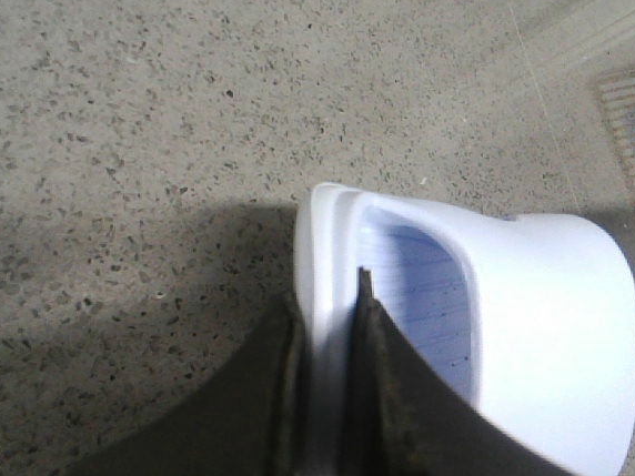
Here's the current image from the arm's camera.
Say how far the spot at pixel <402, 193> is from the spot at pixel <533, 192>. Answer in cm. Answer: 12.1 cm.
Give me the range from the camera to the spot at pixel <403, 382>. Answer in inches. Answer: 3.4 in.
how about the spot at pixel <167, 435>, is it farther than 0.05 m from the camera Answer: Yes.
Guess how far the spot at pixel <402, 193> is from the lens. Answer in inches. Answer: 10.0 in.
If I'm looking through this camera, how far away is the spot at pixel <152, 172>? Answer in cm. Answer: 17.6 cm.
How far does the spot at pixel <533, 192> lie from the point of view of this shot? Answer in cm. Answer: 33.0 cm.
